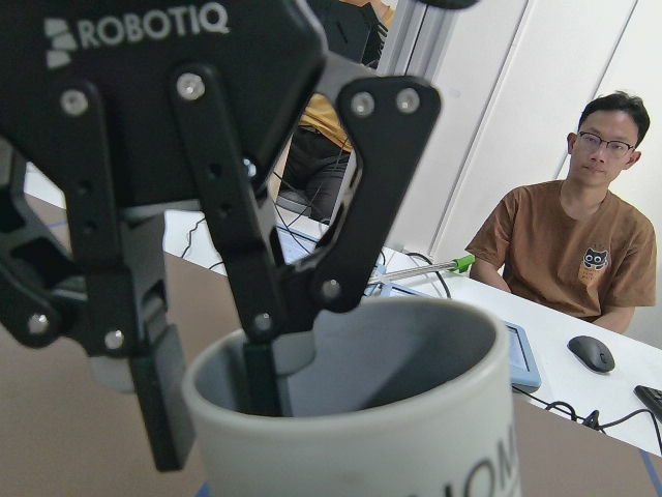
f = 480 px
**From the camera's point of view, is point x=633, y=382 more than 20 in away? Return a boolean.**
True

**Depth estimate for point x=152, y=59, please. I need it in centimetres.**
About 9.7 cm

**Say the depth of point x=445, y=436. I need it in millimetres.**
About 99 mm

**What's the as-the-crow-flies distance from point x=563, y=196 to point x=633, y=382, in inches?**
About 27.3 in

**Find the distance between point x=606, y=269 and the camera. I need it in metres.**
About 1.438 m

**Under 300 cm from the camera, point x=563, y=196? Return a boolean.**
True

